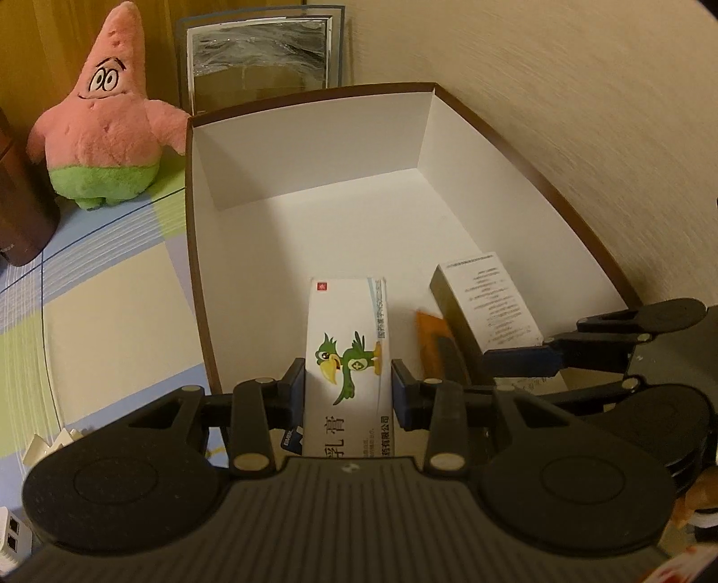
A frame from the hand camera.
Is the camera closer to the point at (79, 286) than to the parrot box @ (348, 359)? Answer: No
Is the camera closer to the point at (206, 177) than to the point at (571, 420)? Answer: No
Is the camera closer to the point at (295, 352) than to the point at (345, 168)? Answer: Yes
